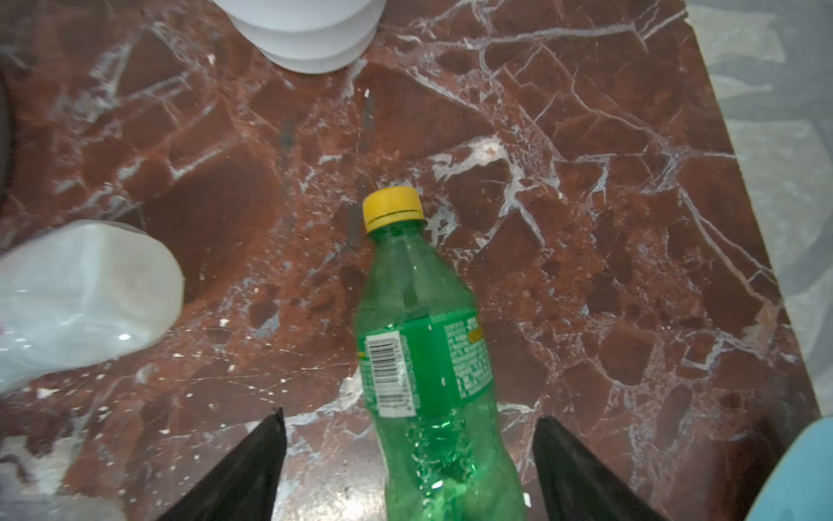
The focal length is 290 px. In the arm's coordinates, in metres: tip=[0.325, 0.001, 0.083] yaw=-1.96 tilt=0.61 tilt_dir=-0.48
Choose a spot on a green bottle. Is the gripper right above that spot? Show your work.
Green bottle: at (423, 357)
Spot straight below the gripper: (398, 404)
Offset right in the picture ≈ 0.011 m
Offset up in the picture ≈ 0.018 m
Picture right, in the arm's axes = (cos(yaw), sin(yaw)) = (cos(-1.96), sin(-1.96)) = (-0.379, -0.925)
Picture up, in the arm's axes = (-sin(yaw), cos(yaw)) = (0.925, -0.379)
Move = offset right × picture right + offset up × picture up = 0.011 × (-0.379, -0.925) + 0.018 × (0.925, -0.379) = (0.012, -0.017) m
Goal = tip + move = (0.325, 0.001) + (0.012, -0.017) = (0.337, -0.016) m
Distance to move = √(0.012² + (-0.017)²) = 0.021 m
Lined up (within 0.02 m)? 0.021 ≥ 0.02, so no
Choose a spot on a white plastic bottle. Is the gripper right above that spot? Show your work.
White plastic bottle: at (91, 283)
Spot straight below the gripper: (398, 404)
Offset right in the picture ≈ -0.130 m
Offset up in the picture ≈ 0.047 m
Picture right, in the arm's axes = (cos(yaw), sin(yaw)) = (cos(-1.96), sin(-1.96)) = (-0.379, -0.925)
Picture up, in the arm's axes = (-sin(yaw), cos(yaw)) = (0.925, -0.379)
Move = offset right × picture right + offset up × picture up = -0.130 × (-0.379, -0.925) + 0.047 × (0.925, -0.379) = (0.093, 0.102) m
Goal = tip + move = (0.325, 0.001) + (0.093, 0.102) = (0.418, 0.103) m
Distance to move = √(0.093² + 0.102²) = 0.138 m
Lined up (within 0.02 m)? 0.138 ≥ 0.02, so no
